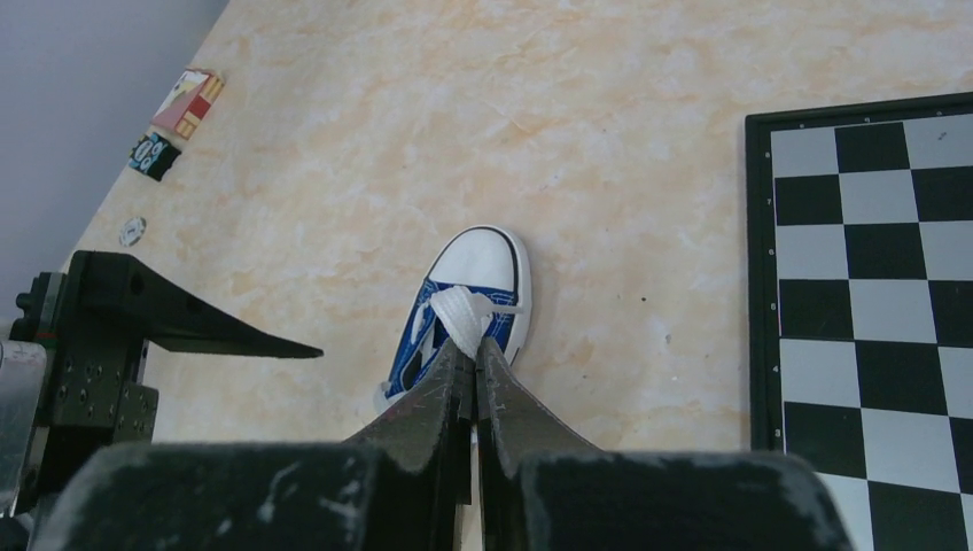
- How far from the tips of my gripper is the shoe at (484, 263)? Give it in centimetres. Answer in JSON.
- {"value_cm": 20.4}
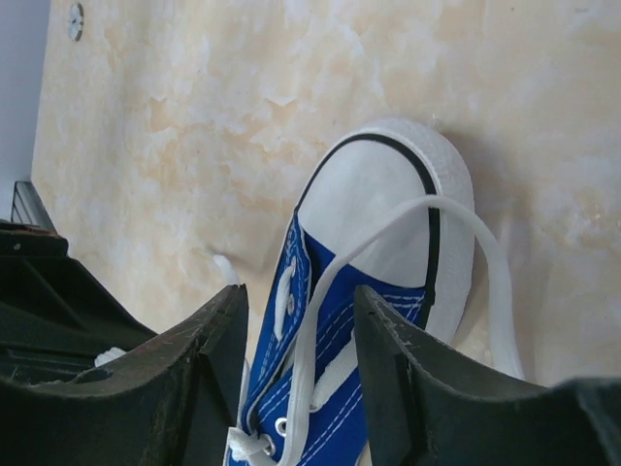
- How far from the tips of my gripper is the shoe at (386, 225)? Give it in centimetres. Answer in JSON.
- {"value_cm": 4.0}
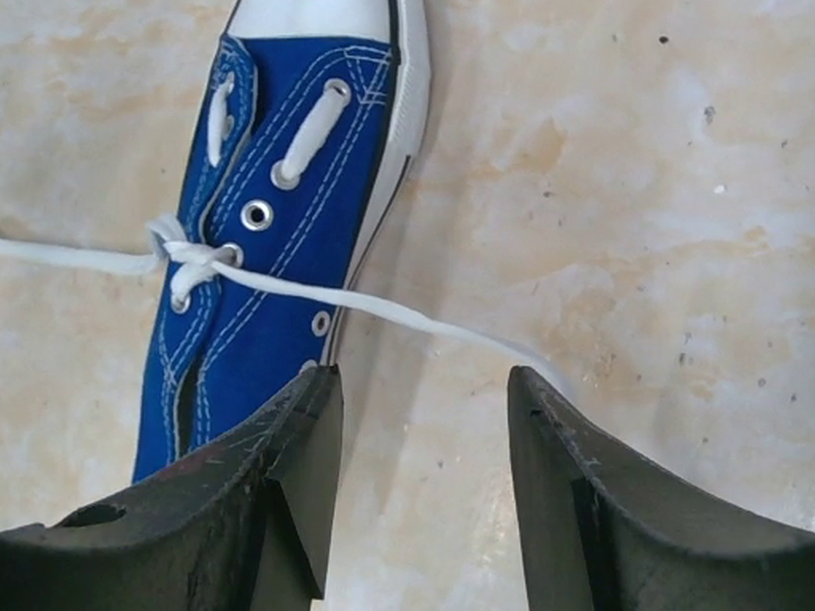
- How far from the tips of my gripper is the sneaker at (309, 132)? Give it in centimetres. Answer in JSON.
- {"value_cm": 10.6}
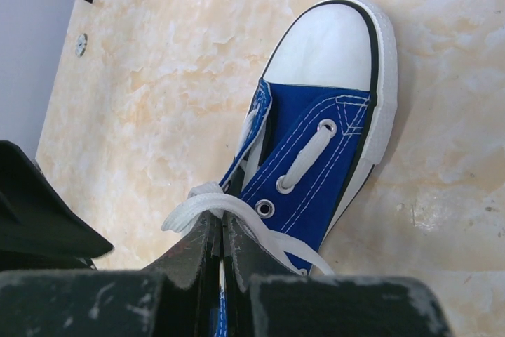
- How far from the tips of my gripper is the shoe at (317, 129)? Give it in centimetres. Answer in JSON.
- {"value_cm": 6.1}
